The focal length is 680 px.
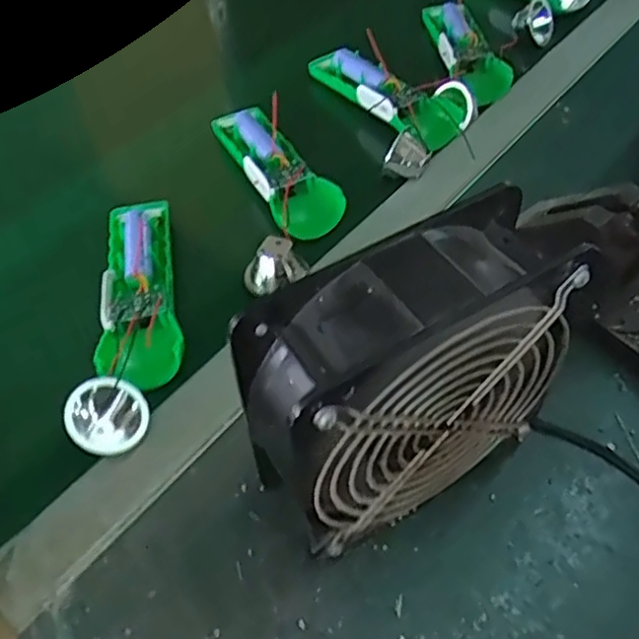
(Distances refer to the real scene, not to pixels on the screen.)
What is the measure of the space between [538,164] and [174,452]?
34.9 centimetres

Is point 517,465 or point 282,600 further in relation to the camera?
point 517,465

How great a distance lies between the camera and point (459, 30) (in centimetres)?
53.0

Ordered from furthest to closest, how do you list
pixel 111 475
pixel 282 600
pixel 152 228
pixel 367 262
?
pixel 152 228
pixel 111 475
pixel 282 600
pixel 367 262

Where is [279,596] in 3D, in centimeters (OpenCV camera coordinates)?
(-1.9, 13.5, 33.4)

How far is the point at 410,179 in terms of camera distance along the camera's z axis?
0.483m

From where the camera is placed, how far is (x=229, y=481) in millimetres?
367

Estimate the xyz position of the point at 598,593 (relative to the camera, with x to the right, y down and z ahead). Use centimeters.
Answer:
(13.4, 13.1, 32.9)

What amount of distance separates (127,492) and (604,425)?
0.868 feet

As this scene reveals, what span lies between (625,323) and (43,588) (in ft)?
1.149

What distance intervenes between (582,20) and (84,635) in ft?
1.748

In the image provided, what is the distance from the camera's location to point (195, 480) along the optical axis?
36.7 centimetres

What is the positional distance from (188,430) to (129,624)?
0.332 feet

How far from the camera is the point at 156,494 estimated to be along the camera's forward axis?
365 millimetres

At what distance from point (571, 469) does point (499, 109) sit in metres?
0.281

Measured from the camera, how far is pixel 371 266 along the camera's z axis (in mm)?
267

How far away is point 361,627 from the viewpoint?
324 millimetres

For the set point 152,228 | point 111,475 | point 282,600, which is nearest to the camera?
point 282,600

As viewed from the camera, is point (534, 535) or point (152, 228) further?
point (152, 228)

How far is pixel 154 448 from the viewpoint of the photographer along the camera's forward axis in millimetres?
377

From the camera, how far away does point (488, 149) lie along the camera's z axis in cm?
47.6

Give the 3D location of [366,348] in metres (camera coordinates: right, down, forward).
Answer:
(0.017, 0.011, 0.248)

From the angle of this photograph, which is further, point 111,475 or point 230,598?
point 111,475
